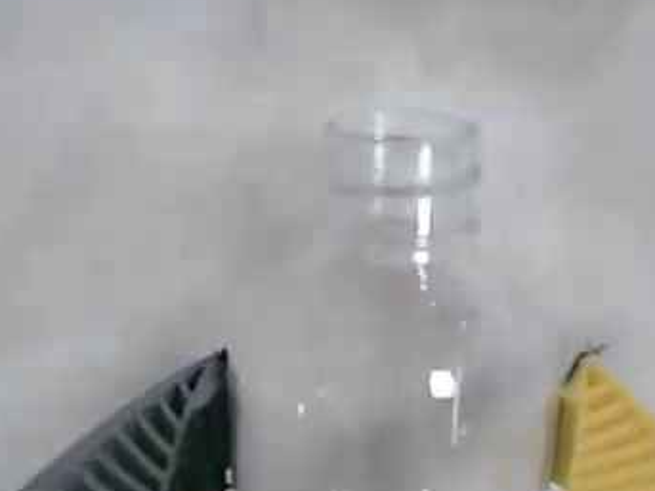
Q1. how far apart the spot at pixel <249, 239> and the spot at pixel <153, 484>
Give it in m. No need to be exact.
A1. 0.04 meters

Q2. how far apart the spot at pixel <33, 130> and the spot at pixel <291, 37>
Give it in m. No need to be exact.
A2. 0.04 meters

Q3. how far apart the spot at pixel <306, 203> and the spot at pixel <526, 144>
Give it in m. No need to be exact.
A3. 0.03 meters

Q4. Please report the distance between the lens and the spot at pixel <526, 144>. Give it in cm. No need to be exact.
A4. 13 centimeters

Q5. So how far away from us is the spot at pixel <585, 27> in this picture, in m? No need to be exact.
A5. 0.13 meters

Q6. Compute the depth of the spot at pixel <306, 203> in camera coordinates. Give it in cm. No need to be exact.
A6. 13 centimeters

